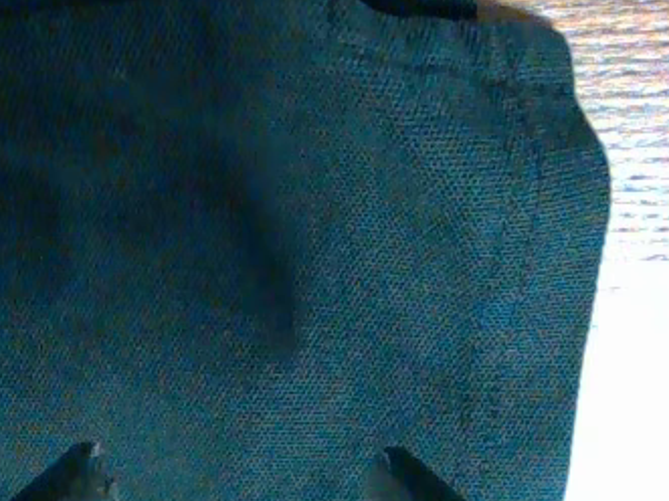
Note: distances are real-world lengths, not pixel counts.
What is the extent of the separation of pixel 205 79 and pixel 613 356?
96 mm

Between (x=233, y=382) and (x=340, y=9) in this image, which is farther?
(x=233, y=382)

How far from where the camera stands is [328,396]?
0.440 feet

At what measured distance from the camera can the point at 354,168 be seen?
0.120m

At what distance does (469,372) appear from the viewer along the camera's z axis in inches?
5.39

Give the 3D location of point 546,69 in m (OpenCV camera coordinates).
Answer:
(0.036, -0.031, 0.118)

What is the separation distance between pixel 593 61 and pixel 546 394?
6.5 cm

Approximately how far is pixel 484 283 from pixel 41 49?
0.093 metres

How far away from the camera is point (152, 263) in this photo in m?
0.127

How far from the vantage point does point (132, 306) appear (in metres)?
0.128

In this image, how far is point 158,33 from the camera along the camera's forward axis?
0.361 feet

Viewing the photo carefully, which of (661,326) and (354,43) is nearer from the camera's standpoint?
(354,43)

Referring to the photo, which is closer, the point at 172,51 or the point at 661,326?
the point at 172,51

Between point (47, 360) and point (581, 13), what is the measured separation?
0.120 metres

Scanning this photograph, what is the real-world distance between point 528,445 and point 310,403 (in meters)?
0.046

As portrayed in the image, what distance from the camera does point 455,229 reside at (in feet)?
0.412

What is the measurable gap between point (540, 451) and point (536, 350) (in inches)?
0.89

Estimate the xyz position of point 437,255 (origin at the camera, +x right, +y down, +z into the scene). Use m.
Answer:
(0.019, 0.001, 0.127)

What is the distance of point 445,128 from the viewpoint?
0.119 meters

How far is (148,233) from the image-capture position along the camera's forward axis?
0.125 meters

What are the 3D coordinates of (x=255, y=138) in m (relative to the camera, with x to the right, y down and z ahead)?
(-0.015, -0.020, 0.118)
